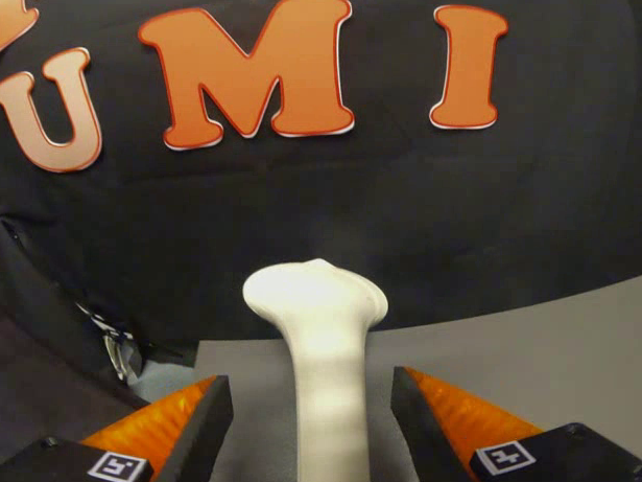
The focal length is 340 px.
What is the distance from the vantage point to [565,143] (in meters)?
0.616

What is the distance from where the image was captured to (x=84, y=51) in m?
0.419

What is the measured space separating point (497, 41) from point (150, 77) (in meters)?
0.638

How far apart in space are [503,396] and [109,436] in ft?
0.938

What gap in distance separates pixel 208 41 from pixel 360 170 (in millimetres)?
397

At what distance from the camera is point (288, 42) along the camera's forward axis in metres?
0.474

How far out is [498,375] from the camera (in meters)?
0.253

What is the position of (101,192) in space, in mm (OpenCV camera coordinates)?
(-472, -120, 624)

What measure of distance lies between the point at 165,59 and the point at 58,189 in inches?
16.68

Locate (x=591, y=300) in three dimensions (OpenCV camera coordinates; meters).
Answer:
(0.322, 0.080, 0.307)

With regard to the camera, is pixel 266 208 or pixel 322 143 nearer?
pixel 322 143

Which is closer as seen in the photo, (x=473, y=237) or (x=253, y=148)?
(x=253, y=148)

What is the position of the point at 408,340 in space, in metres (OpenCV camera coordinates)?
(0.082, 0.105, 0.299)

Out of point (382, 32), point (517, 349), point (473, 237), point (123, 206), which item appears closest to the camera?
point (517, 349)

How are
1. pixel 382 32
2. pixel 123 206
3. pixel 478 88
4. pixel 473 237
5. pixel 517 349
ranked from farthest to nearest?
1. pixel 473 237
2. pixel 123 206
3. pixel 478 88
4. pixel 382 32
5. pixel 517 349

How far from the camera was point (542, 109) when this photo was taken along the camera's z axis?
1.845ft

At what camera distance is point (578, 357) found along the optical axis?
249 mm

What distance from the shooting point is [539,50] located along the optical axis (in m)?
0.473

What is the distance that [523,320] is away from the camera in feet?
0.988

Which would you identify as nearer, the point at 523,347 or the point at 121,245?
the point at 523,347

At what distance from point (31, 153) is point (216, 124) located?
45.4 centimetres

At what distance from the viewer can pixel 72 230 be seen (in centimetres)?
68.0

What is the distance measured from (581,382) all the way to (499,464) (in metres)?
0.268
